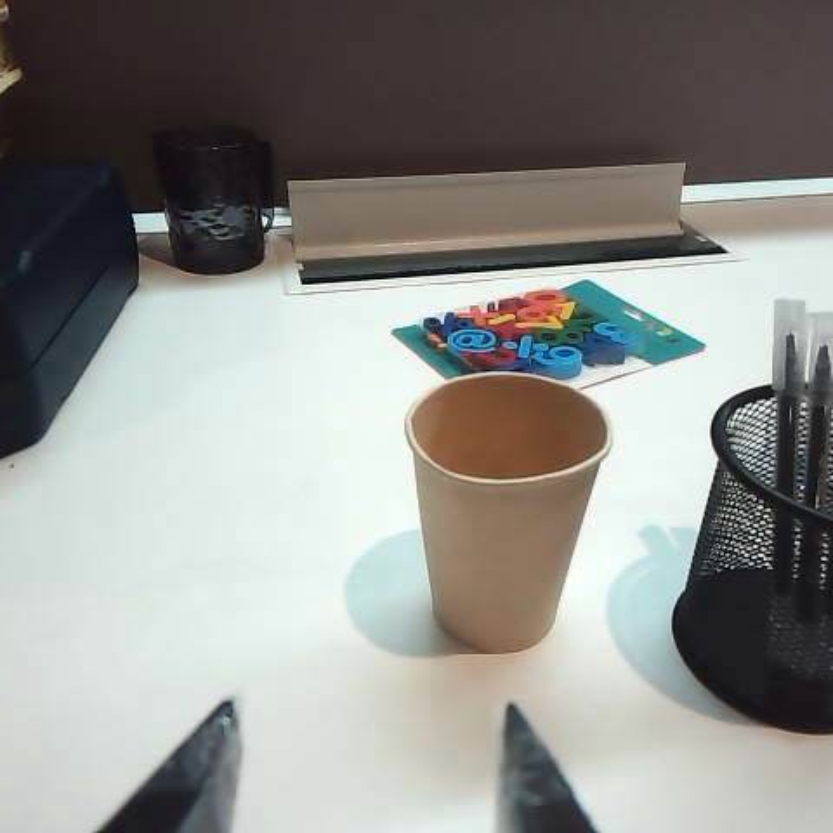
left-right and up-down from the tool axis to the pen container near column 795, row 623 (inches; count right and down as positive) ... (5.0, 4.4)
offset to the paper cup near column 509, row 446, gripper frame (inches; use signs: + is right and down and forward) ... (1.3, 3.5, 8.5)
